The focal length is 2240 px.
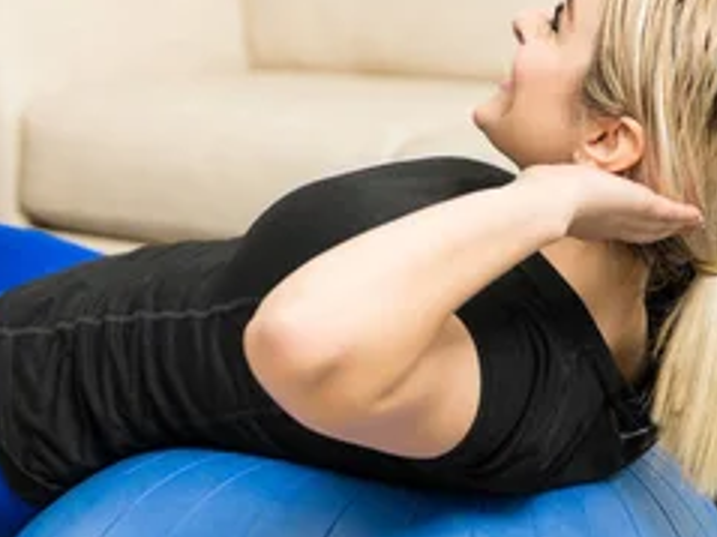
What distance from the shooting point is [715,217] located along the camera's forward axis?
62.6 inches

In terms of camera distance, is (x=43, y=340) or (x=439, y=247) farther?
(x=43, y=340)

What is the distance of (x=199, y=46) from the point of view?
3728 mm

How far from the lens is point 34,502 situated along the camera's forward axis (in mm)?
1853

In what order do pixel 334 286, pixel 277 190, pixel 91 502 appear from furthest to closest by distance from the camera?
pixel 277 190 → pixel 91 502 → pixel 334 286

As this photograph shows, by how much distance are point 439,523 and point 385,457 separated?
0.06 meters

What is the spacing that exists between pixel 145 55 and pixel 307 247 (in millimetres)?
2025

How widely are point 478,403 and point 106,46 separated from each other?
2.10m

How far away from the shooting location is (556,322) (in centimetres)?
166

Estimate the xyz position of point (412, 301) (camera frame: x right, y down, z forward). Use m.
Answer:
(0.03, 0.02, 1.42)

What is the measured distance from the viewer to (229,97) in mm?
3362

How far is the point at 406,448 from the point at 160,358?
299 mm

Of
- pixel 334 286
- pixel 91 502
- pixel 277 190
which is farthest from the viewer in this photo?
pixel 277 190

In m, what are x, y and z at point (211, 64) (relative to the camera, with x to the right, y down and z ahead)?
(-0.25, -0.34, 3.76)

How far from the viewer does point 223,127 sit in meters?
3.21

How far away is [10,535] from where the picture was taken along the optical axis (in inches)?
75.2

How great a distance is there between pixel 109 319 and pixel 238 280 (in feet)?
0.47

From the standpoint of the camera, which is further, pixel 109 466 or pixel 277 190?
pixel 277 190

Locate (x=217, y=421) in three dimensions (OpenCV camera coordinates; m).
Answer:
(-0.11, 0.12, 1.71)

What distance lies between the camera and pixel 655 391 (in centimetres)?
171

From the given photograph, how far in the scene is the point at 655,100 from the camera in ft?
5.11

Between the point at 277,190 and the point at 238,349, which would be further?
the point at 277,190

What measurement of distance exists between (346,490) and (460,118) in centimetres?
164
